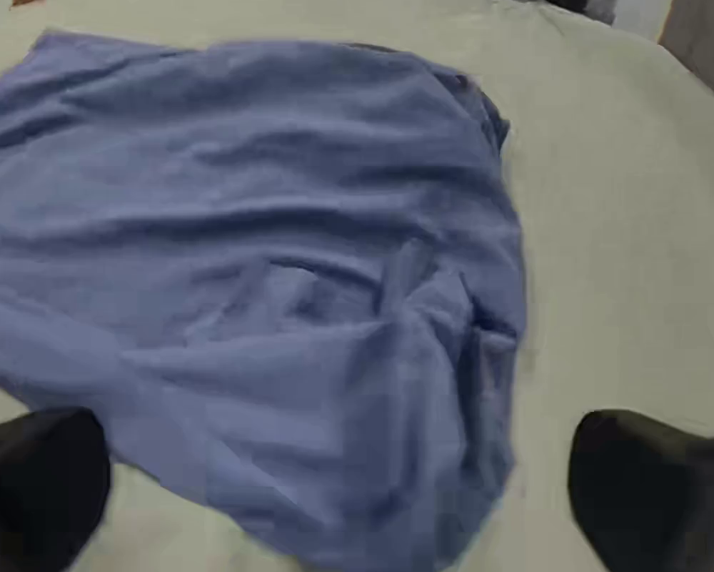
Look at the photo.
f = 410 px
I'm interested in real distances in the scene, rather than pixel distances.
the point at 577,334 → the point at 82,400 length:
28.1 cm
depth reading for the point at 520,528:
16.6 cm
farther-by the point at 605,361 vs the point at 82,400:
4.9 cm
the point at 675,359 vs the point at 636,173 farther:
the point at 636,173
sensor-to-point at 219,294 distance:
22.5 cm
